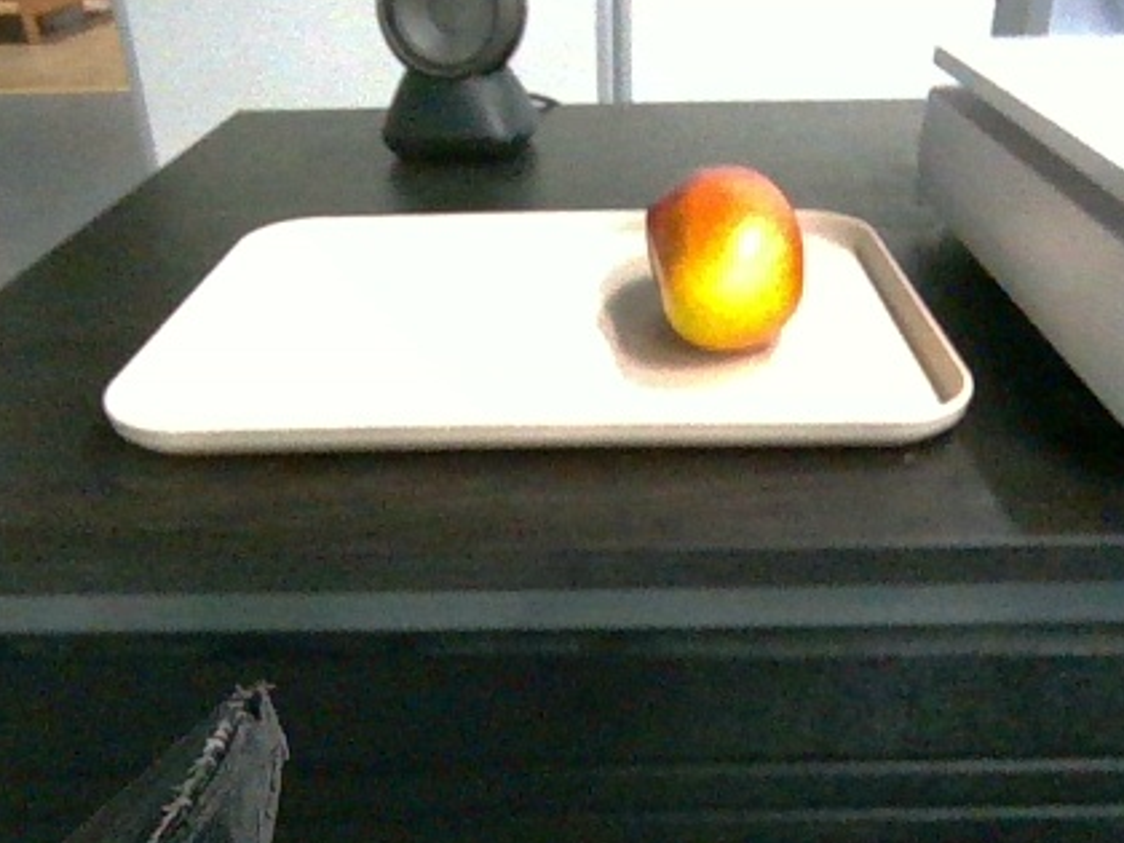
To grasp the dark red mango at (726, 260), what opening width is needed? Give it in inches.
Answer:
About 2.3 in across.
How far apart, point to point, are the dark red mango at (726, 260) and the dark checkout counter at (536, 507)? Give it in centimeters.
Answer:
Approximately 12.5 cm.
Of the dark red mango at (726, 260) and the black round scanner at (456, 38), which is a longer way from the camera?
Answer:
The black round scanner is the more distant one.
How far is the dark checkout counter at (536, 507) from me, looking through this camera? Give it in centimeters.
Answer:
The depth is 33.5 cm.
